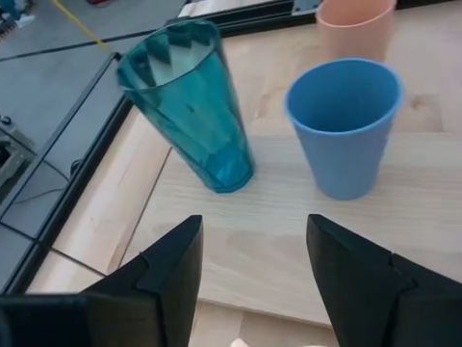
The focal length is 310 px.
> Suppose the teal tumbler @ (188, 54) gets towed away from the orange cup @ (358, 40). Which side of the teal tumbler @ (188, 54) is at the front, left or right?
Left
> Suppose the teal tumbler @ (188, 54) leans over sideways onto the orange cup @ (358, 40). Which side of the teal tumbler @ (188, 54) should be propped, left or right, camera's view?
Right
